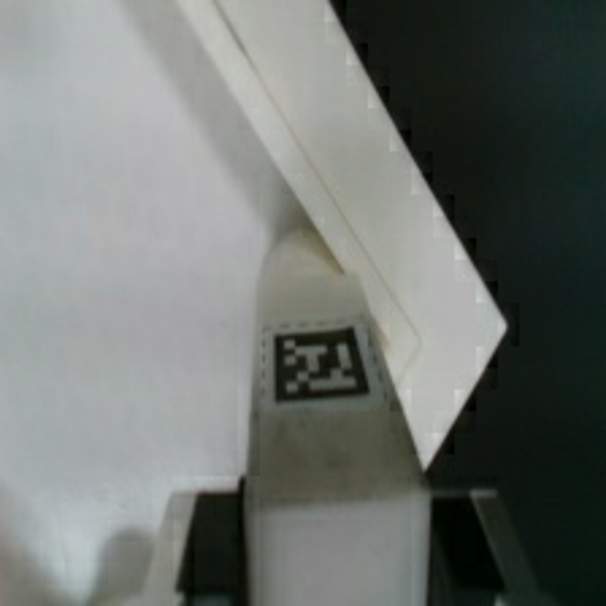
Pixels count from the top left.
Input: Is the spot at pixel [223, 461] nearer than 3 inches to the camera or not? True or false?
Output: false
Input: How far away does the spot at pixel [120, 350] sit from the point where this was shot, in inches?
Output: 6.2 inches
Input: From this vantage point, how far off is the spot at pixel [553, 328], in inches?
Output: 6.8 inches
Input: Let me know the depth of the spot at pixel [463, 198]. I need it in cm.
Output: 16.0 centimetres
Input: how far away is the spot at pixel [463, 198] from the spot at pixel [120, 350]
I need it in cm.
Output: 13.1 centimetres
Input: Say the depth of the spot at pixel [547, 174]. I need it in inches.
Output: 6.3 inches
